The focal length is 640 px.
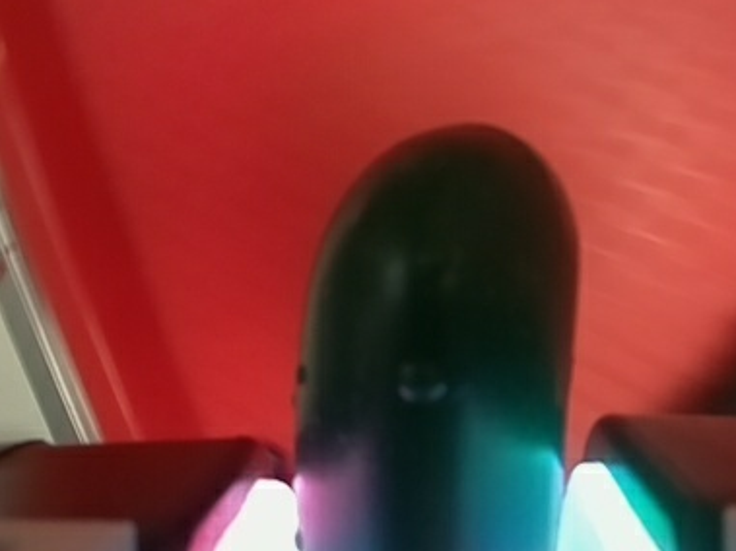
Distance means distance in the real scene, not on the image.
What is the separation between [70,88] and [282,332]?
0.082 meters

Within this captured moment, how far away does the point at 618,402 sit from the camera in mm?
167

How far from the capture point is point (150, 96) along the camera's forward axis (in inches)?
6.26

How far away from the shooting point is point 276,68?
0.154m

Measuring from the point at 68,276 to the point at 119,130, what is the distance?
0.139ft

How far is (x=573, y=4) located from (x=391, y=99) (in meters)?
0.048

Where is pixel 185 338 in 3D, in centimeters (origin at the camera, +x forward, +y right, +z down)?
(17.6, -4.9, 1.7)

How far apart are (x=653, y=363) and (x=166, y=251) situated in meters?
0.131

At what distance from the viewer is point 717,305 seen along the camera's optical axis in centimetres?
15.8

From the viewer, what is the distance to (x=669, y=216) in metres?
0.154

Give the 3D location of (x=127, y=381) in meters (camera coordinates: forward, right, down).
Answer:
(0.181, -0.067, 0.030)

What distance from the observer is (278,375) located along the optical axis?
6.94 inches

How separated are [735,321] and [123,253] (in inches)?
6.31

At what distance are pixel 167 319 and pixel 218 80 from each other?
6.5 cm

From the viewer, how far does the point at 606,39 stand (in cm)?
14.4

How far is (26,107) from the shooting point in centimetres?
16.3

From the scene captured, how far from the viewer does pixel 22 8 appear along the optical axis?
15.7cm

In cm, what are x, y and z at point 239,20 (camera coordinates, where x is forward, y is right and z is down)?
(15.1, -3.1, -6.1)
